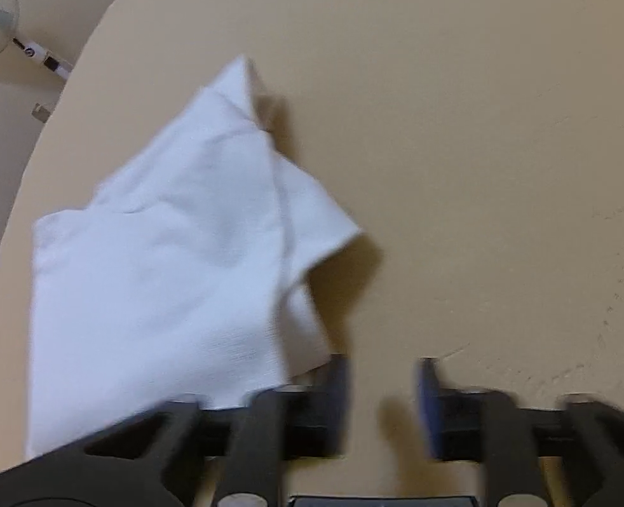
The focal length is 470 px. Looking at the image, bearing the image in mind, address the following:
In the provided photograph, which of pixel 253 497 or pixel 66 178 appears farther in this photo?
pixel 66 178

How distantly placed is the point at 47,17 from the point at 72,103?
1.357 meters

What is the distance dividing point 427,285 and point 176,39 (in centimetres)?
55.1

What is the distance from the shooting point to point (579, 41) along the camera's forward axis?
0.219 m

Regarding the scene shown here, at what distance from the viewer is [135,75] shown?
618mm

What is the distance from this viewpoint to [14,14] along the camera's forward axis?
58.53 inches

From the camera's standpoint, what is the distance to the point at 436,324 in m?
0.195

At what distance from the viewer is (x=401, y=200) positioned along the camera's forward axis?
238 millimetres

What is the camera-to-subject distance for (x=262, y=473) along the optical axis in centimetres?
6.7

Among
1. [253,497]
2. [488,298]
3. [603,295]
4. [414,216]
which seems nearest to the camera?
[253,497]

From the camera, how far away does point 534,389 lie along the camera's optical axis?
0.160 meters

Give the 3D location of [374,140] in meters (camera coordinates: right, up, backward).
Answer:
(0.035, 0.066, -0.268)

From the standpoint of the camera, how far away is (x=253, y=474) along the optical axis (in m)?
0.068

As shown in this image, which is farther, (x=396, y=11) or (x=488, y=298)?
(x=396, y=11)

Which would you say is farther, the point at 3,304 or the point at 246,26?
the point at 3,304

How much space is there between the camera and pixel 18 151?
1.717 meters

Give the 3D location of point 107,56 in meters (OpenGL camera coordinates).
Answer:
(-0.428, 0.393, -0.845)

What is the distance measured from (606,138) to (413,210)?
0.103 meters

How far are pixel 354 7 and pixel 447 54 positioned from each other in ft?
0.427

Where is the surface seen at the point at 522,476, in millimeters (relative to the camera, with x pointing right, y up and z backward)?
(31, -34, -61)

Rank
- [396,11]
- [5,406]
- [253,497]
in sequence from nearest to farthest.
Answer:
1. [253,497]
2. [396,11]
3. [5,406]

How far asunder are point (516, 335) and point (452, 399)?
93 millimetres

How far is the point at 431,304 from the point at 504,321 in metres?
0.034
